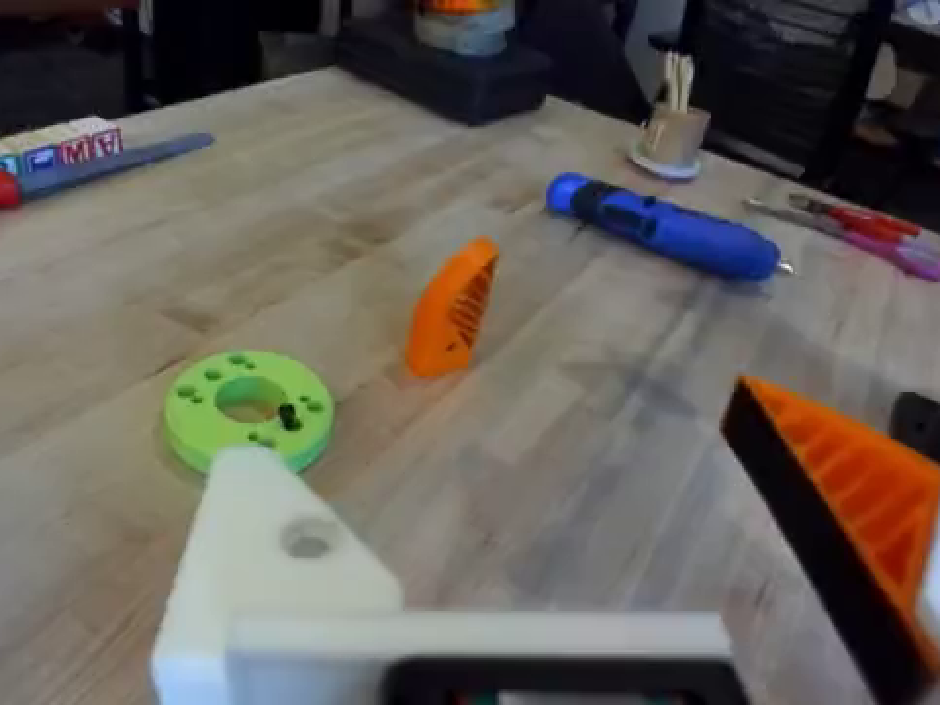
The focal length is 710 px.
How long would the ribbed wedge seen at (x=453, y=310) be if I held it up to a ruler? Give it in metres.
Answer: ~0.090 m
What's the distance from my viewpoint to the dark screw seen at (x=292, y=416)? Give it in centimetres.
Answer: ~37.6 cm
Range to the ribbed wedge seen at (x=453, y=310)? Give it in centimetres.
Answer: ~42.6 cm
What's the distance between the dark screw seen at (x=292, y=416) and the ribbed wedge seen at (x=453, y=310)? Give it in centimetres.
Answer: ~11.8 cm
